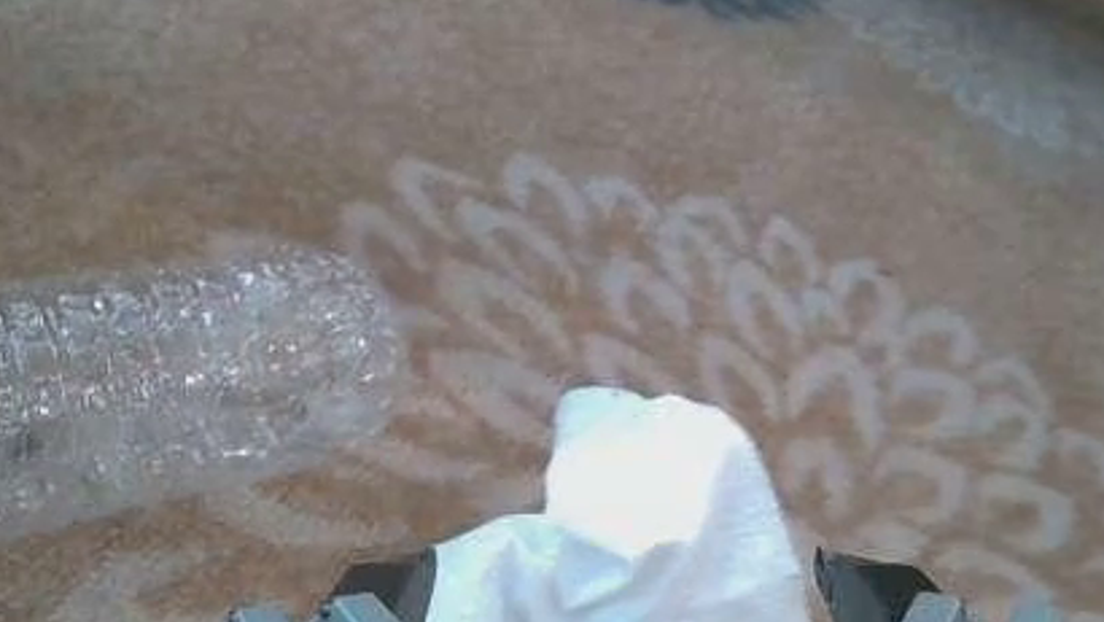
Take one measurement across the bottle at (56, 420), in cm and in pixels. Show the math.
Real size ≈ 5.9 cm
Edge pixels: (41, 282), (68, 520)
Apparent size = √((68 - 41)² + (520 - 282)²) = 240 px
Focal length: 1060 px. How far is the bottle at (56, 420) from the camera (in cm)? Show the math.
Distance from the camera = focal length · real size / apparent size = 1060 · 5.9 / 240 = 26.1 cm
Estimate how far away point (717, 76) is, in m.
0.65
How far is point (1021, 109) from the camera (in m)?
0.82
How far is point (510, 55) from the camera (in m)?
0.57
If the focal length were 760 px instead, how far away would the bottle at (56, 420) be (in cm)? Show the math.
Distance from the camera = focal length · real size / apparent size = 760 · 5.9 / 240 = 18.7 cm
